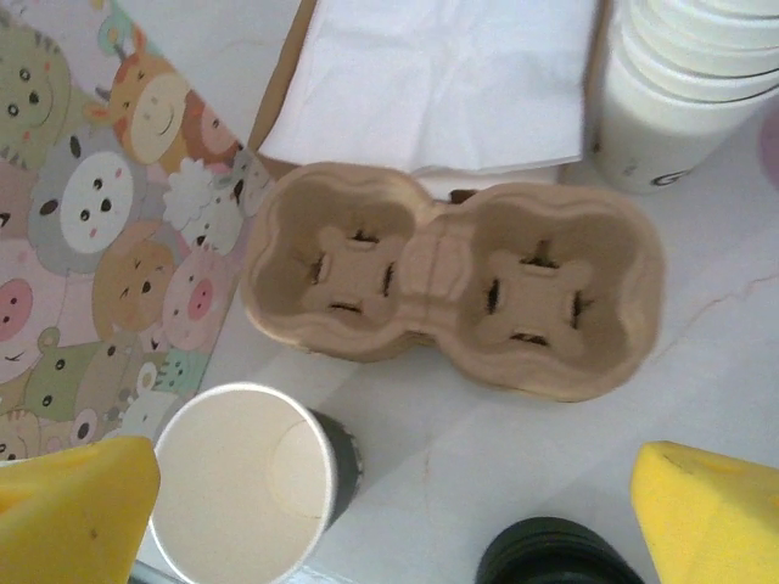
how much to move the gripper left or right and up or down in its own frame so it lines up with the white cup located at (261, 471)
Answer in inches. Left: 3.3 in, down: 6.5 in.
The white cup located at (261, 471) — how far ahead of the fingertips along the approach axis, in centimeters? About 14.9 cm.
